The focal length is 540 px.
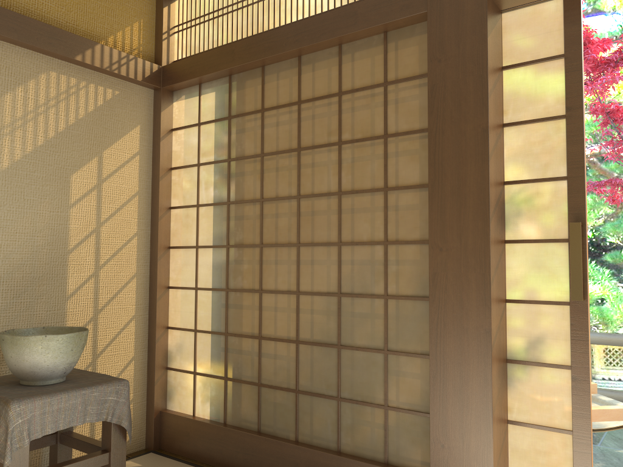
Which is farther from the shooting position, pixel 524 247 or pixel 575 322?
pixel 524 247

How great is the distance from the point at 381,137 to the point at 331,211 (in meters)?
0.44

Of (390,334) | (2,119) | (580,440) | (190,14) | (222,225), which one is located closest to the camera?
(580,440)

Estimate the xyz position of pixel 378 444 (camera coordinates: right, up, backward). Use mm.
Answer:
(308, -968, -2469)

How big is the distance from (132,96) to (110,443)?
1.99 m

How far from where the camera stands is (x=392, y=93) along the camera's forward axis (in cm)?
252

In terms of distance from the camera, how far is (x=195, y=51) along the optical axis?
3.35 meters

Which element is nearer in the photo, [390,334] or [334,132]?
[390,334]

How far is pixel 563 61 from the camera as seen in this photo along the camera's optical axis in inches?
86.2

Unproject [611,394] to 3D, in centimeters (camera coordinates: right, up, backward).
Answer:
(233, -125, -418)

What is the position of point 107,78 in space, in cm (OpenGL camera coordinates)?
(-119, 91, -316)

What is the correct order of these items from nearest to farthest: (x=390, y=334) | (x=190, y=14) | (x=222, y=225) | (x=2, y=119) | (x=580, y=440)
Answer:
(x=580, y=440)
(x=390, y=334)
(x=2, y=119)
(x=222, y=225)
(x=190, y=14)

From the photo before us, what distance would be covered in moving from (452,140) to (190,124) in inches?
68.8

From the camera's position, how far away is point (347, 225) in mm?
2629

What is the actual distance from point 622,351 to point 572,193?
20.5ft

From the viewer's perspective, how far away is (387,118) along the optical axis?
2530mm

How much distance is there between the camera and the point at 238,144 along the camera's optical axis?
122 inches

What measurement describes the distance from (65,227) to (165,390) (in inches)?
46.2

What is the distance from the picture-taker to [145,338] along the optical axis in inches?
131

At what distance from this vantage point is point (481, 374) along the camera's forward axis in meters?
2.12

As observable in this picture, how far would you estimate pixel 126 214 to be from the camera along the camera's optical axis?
10.6 ft

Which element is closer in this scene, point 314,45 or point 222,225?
point 314,45

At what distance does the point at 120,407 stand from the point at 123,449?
20 cm
